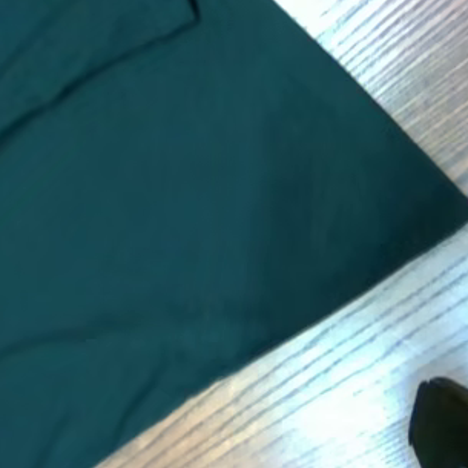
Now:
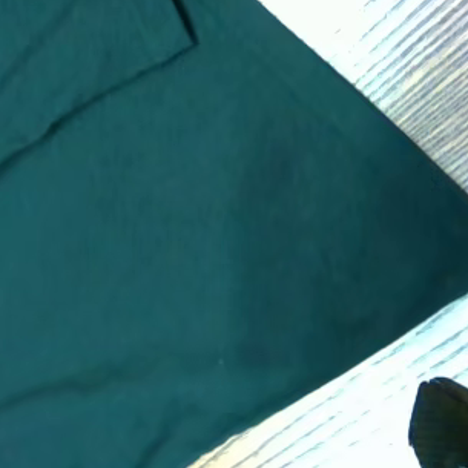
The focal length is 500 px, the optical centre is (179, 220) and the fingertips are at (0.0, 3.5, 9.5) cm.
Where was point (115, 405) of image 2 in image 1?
[109, 353]
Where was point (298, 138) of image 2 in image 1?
[286, 107]
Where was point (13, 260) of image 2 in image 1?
[21, 213]
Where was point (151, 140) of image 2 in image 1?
[154, 105]
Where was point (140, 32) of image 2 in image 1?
[149, 5]
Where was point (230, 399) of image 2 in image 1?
[216, 347]
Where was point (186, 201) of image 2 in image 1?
[183, 163]
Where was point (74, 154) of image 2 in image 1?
[84, 115]
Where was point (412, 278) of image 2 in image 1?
[382, 238]
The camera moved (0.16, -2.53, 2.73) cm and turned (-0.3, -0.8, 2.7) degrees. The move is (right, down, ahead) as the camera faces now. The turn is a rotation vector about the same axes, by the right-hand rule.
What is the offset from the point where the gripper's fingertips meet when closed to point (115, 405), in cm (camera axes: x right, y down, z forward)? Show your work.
Match in image 1: (109, 353)
Lens distortion: small
Corrected for the turn = (109, 353) rotated by (0.3, 0.8, -2.7) degrees = (122, 353)
Parallax in y = 353 − 405 = -52 px
Pixels from centre = 353 − 220 = 133 px
Depth = (focal length × move down − pixels from centre × move ahead) ÷ parallax = (500 × (-2.53) − 133 × 2.73) ÷ (-52) = (-1265 − 363.09) ÷ (-52) = -1628.09 ÷ (-52) = 31.3 cm
Right of the camera ≈ -4.0 cm
Down from the camera ≈ 11.7 cm
From the fingertips = (right, down, depth) − fingertips = (-4.0, 11.7, 31.3) − (0.0, 3.5, 9.5) = (-4.0, 8.2, 21.8) cm
Between the fingers? no
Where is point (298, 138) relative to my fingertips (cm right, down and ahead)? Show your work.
Match in image 1: (286, 107)
Lens distortion: small
Corrected for the turn = (286, 107) rotated by (0.3, 0.8, -2.7) degrees = (288, 99)
Parallax in y = 99 − 138 = -39 px
Pixels from centre = 99 − 220 = -121 px
Depth = (focal length × move down − pixels from centre × move ahead) ÷ parallax = (500 × (-2.53) − (-121) × 2.73) ÷ (-39) = (-1265 − (-330.33)) ÷ (-39) = -934.67 ÷ (-39) = 24.0 cm
Right of the camera = (x − centre x) × depth ÷ focal length = (298 − 179) × 24.0 ÷ 500 = 5.7 cm
Down from the camera = (y − centre y) × depth ÷ focal length = (138 − 220) × 24.0 ÷ 500 = -3.9 cm
From the fingertips = (right, down, depth) − fingertips = (5.7, -3.9, 24.0) − (0.0, 3.5, 9.5) = (5.7, -7.4, 14.5) cm
Between the fingers? no
